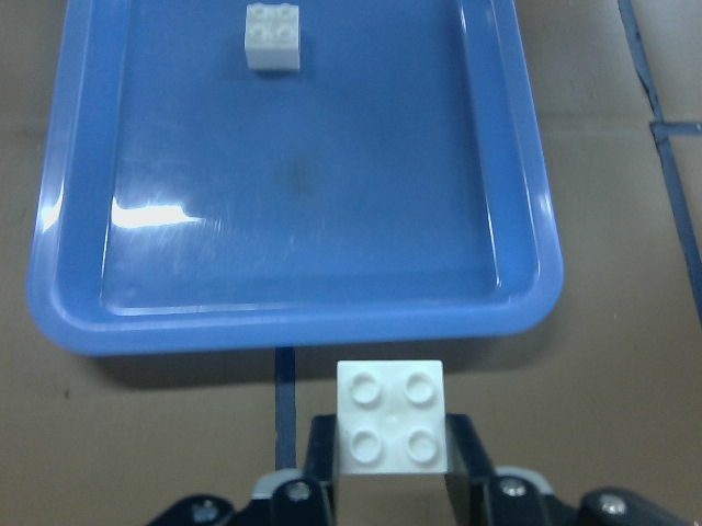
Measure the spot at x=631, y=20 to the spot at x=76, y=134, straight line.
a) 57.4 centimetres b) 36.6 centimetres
b) 36.6 centimetres
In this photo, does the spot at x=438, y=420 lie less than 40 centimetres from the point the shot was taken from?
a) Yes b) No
a) Yes
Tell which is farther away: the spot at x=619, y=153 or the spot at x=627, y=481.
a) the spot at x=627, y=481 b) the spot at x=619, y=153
b) the spot at x=619, y=153
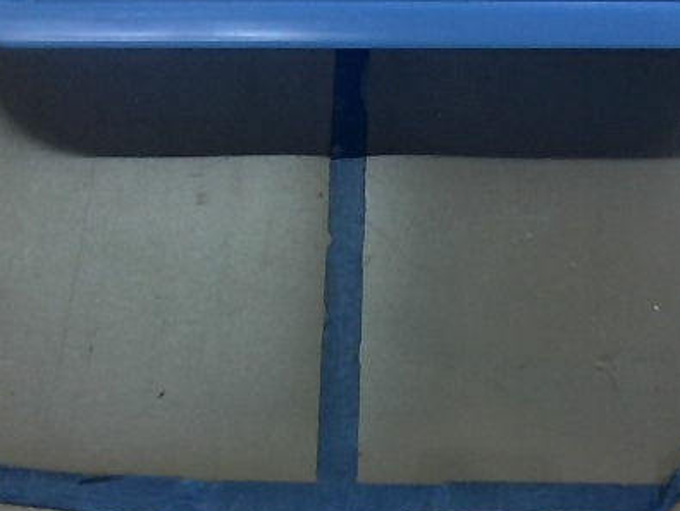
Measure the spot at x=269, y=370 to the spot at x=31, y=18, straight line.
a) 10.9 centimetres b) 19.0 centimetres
a) 10.9 centimetres
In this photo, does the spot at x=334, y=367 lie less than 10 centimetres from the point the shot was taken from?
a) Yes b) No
b) No
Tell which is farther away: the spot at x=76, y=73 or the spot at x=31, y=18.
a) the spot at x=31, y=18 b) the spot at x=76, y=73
b) the spot at x=76, y=73
